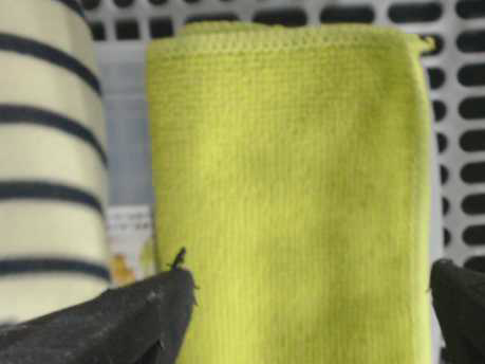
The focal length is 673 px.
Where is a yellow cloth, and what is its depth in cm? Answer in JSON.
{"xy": [296, 244], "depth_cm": 21.0}
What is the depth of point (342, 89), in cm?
20.5
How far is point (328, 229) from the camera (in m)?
0.210
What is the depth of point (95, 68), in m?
0.210
